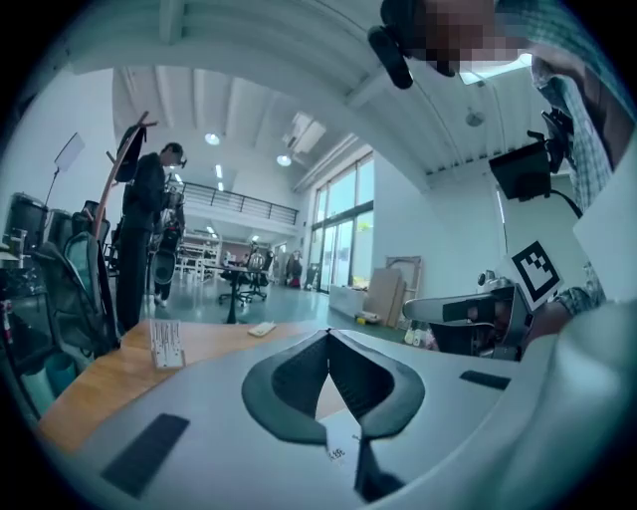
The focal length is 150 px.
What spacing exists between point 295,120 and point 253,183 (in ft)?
9.477

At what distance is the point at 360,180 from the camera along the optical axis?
4.223 meters

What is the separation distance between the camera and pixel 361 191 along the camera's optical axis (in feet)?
13.537

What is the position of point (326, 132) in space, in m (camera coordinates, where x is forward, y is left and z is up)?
(4.021, -0.081, 3.877)

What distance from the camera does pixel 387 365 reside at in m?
0.059

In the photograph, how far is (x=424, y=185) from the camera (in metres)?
2.230

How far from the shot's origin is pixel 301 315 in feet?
8.203

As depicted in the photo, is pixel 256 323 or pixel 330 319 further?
pixel 330 319

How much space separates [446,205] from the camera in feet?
6.739

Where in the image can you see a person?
(138, 230)

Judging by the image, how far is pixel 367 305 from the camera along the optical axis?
109.27 inches

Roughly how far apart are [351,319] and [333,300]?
773 mm

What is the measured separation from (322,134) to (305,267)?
4.676 meters

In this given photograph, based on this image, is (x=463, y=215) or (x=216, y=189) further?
(x=216, y=189)

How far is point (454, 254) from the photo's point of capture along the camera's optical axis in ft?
6.210

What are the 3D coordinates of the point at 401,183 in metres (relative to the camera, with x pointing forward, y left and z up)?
(2.818, -1.630, 1.510)

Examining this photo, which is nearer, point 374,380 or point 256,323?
point 374,380

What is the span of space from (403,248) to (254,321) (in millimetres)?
2749
